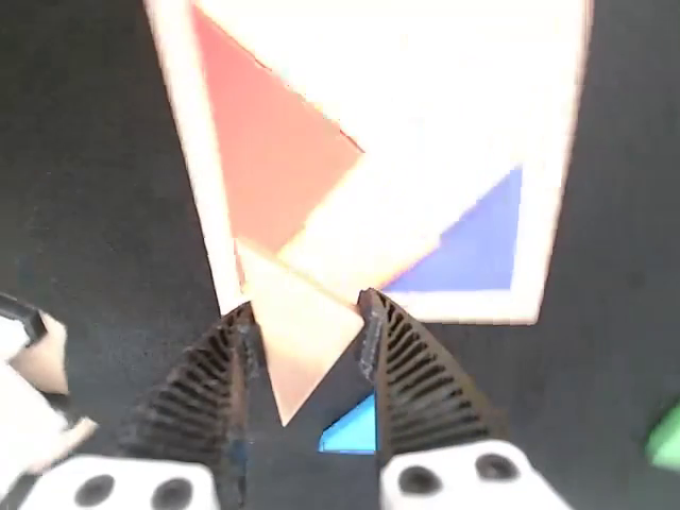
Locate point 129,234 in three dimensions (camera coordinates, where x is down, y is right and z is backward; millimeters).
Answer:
(-5, -78, -184)

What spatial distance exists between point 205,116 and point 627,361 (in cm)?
20.3

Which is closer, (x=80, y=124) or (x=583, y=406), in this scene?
(x=80, y=124)

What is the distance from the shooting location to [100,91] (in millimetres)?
159

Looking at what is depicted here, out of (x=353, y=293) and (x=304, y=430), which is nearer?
(x=353, y=293)

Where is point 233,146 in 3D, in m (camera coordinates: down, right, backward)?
(-0.034, -0.034, -0.163)

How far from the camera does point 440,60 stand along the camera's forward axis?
15.3 centimetres

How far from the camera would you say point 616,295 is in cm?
19.7

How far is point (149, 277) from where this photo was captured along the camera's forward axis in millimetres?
193

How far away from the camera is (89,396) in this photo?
22.4 cm

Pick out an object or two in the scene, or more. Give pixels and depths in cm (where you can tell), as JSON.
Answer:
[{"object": "blue triangle", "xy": [481, 245], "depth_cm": 18.3}, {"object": "pale wooden triangle", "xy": [285, 357]}]

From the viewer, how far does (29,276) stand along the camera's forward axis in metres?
0.193

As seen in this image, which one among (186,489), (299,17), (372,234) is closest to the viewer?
(186,489)

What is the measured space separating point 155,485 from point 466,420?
0.173 ft

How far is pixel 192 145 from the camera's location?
0.163 metres

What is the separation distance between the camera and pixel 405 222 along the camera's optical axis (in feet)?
0.584

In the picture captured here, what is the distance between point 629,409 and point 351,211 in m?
0.168

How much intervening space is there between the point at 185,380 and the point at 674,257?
0.189m
